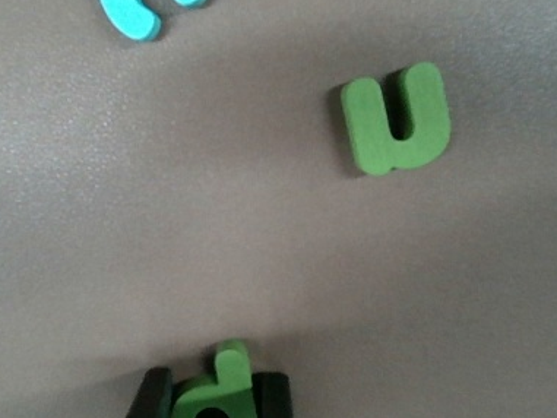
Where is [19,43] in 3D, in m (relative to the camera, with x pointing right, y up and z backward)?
(-0.065, 0.042, -0.139)

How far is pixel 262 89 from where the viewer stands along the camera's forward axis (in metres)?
0.14

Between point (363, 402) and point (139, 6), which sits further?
point (363, 402)

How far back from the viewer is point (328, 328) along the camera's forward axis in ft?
0.50

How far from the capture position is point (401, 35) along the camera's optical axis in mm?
141

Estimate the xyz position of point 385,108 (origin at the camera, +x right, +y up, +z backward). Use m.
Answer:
(0.027, 0.025, -0.144)

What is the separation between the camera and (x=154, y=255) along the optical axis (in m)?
0.15

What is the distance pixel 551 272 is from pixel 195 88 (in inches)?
4.13

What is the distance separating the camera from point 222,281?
0.15 m

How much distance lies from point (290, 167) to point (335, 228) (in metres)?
0.02

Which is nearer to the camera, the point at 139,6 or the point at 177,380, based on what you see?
the point at 139,6

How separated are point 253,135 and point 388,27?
0.04 meters

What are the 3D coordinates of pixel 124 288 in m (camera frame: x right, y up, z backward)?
(-0.041, -0.021, -0.150)

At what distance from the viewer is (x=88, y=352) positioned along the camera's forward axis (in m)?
0.15

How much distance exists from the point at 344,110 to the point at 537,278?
0.226ft

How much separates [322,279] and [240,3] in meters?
0.07

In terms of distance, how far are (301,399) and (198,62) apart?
0.310 feet

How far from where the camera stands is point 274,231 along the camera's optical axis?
0.15 meters

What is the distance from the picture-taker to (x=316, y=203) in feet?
0.48

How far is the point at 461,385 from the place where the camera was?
6.18 inches
